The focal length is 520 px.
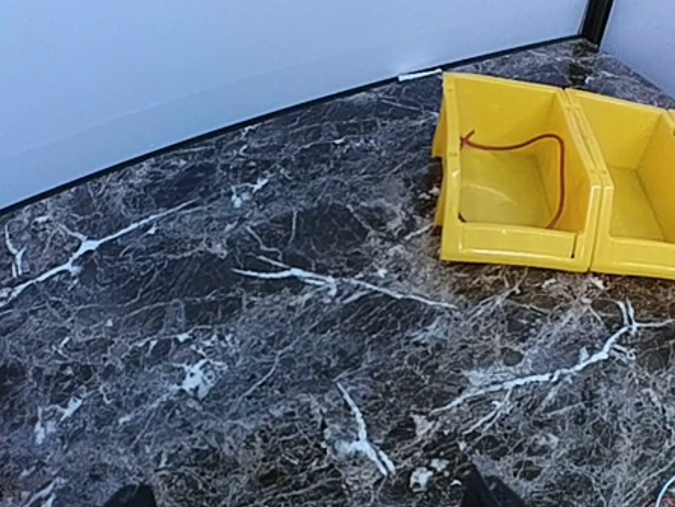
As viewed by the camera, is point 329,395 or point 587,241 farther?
point 587,241

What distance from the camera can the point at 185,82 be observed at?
0.479 metres

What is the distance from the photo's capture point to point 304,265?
40.0cm

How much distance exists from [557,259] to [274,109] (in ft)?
1.127

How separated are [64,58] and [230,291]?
258 mm

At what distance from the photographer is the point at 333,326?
0.365 m

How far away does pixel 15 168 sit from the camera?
435 mm

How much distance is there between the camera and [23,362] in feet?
1.082

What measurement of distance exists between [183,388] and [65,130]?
0.932 feet

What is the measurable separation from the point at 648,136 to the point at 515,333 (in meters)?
0.269

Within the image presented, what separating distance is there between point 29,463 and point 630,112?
1.910 ft

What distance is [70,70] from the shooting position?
15.90 inches

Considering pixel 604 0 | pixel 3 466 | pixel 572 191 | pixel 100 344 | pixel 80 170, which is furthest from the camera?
pixel 604 0

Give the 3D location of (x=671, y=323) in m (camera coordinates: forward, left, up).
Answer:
(0.371, -0.279, -0.059)

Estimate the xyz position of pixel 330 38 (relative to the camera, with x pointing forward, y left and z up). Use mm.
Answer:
(532, 5, 233)

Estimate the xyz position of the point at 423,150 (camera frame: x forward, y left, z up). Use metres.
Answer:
(0.497, -0.084, 0.100)

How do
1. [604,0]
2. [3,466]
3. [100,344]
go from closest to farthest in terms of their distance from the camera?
1. [3,466]
2. [100,344]
3. [604,0]

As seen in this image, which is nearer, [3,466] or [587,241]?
[3,466]

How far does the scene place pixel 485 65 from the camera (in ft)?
2.037

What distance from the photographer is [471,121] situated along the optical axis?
0.474 m

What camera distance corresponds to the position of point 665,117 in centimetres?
43.0

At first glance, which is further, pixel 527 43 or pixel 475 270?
pixel 527 43

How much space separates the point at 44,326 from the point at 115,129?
217mm
